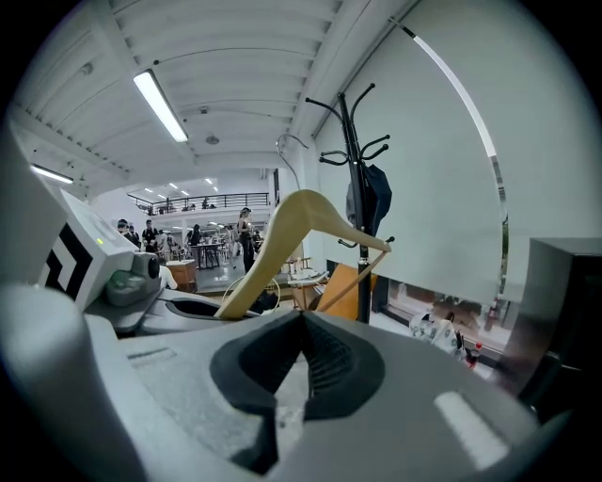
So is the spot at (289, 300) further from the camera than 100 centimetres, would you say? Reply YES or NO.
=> YES.
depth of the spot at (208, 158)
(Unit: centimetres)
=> Roughly 248.6 centimetres.
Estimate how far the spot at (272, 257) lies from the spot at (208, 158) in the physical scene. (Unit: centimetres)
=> Just about 353.9 centimetres.
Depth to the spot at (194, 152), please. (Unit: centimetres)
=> About 223.2 centimetres.
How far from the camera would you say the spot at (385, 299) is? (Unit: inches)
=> Its depth is about 42.9 inches.
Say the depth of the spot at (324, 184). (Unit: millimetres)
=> Roughly 1774 millimetres from the viewpoint.
